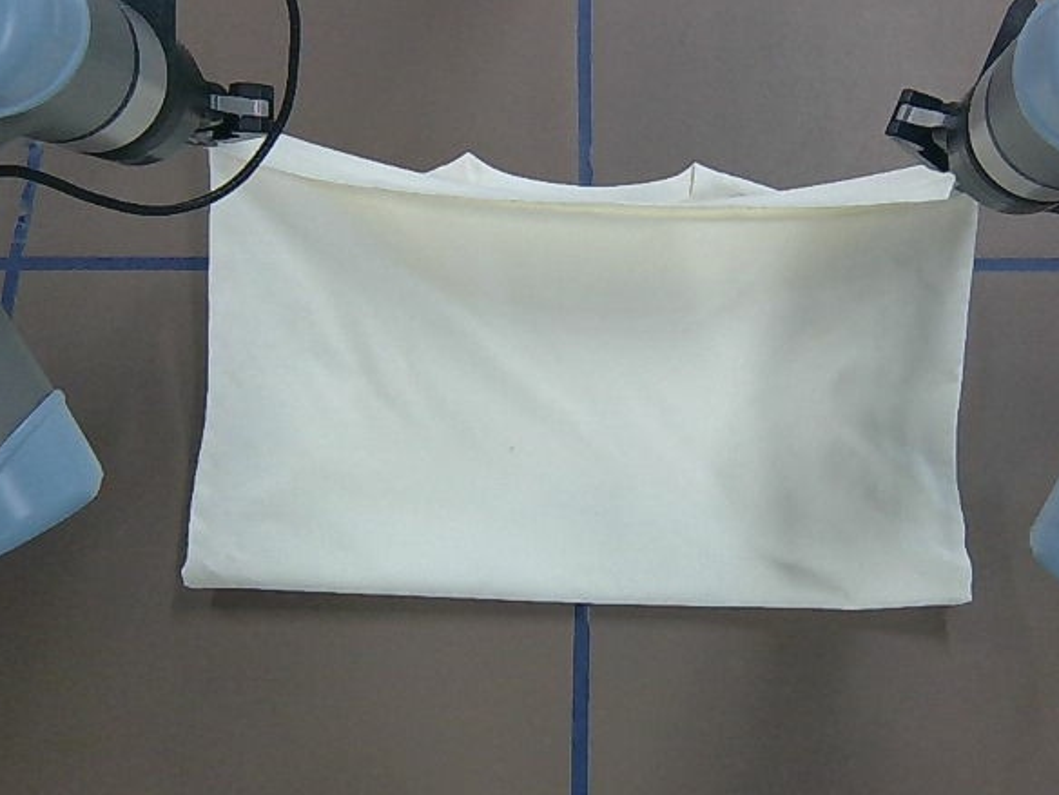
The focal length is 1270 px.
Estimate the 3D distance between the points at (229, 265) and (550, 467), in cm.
24.4
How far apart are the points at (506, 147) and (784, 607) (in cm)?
39.0
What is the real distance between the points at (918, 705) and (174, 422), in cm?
52.1
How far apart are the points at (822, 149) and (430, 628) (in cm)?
44.6
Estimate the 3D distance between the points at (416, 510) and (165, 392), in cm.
19.9
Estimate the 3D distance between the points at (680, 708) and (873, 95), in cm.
47.5
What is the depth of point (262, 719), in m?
0.788
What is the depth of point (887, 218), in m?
0.815
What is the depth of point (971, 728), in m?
0.789
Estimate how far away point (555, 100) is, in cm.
94.5
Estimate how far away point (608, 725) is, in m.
0.787
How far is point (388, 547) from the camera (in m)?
0.798
